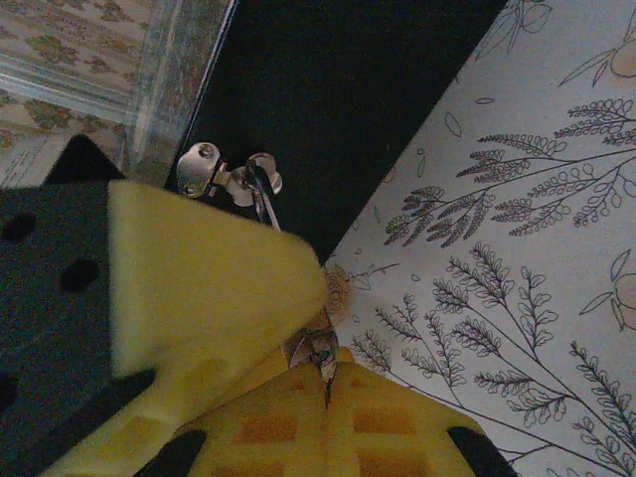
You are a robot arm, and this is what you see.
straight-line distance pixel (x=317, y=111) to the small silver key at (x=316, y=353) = 0.081 m
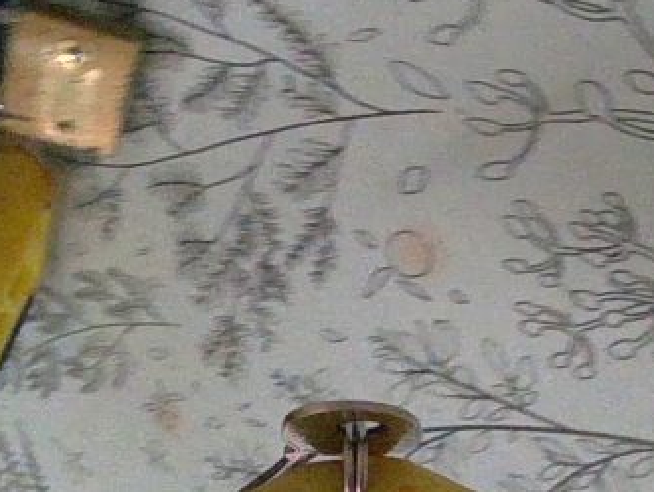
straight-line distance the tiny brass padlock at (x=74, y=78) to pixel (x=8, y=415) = 0.152 m
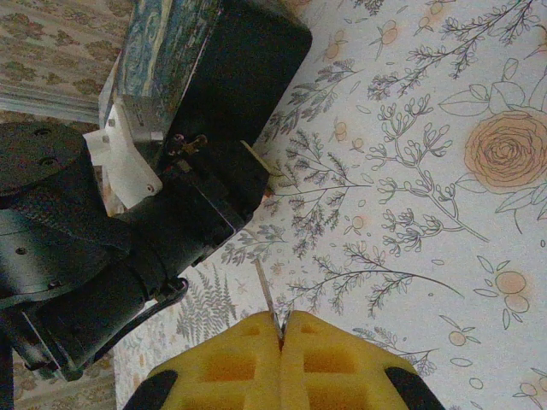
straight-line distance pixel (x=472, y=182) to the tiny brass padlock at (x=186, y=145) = 0.204 m
